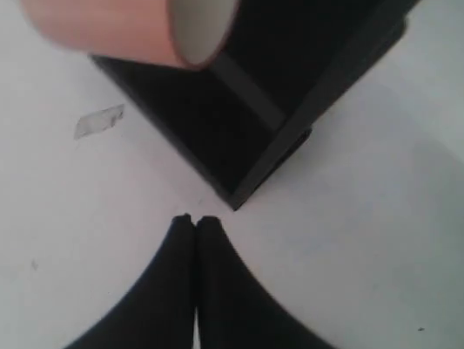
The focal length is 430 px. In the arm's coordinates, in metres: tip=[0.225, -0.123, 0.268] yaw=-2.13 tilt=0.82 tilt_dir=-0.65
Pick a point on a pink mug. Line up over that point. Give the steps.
Pink mug: pixel (114, 0)
Going straight down, the gripper lands at: (159, 312)
Error right in the picture ≈ -0.032 m
Error up in the picture ≈ 0.108 m
Picture right, in the arm's axes = (cos(yaw), sin(yaw)) = (cos(-2.13), sin(-2.13)) = (-0.531, -0.848)
Picture up, in the arm's axes = (-sin(yaw), cos(yaw)) = (0.848, -0.531)
Move = error right · picture right + error up · picture up = -0.032 · (-0.531, -0.848) + 0.108 · (0.848, -0.531) = (0.109, -0.030) m
Target = tip + move = (0.225, -0.123) + (0.109, -0.030) = (0.334, -0.153) m
Distance to move = √(0.109² + (-0.030)²) = 0.113 m
Lined up to begin with (within 0.02 m)? 0.113 ≥ 0.02, so no
